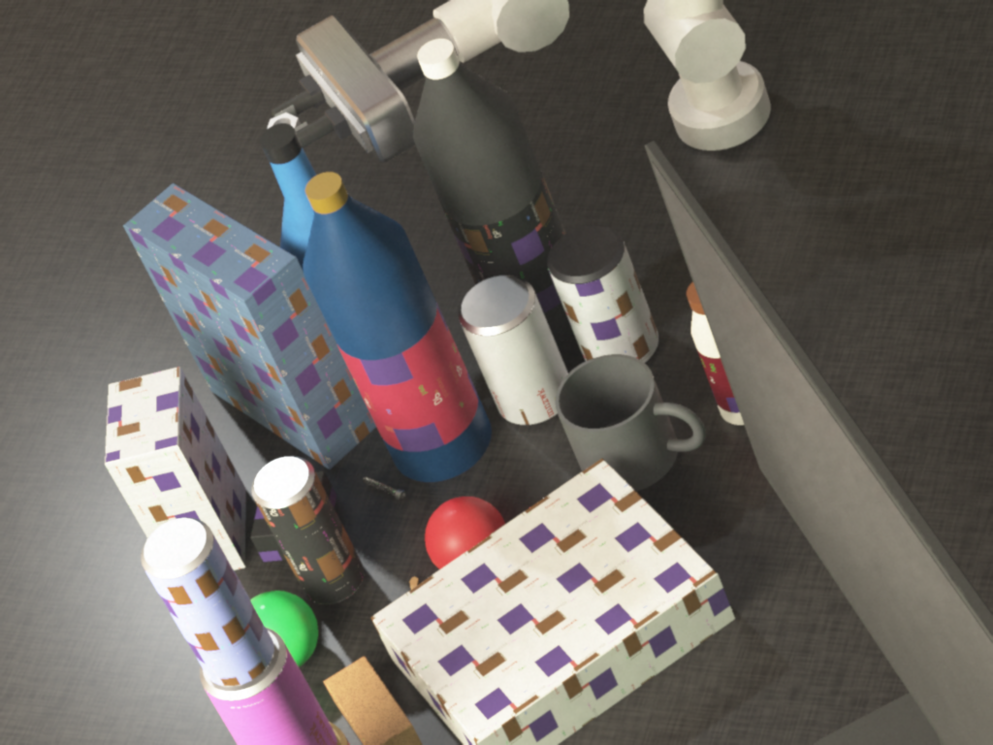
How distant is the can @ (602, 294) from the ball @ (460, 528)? 23 centimetres.
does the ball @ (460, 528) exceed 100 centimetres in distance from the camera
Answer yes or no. Yes.
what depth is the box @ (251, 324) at 259 centimetres.
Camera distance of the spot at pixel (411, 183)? 293 centimetres.
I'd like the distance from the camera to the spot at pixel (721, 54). 277 centimetres.
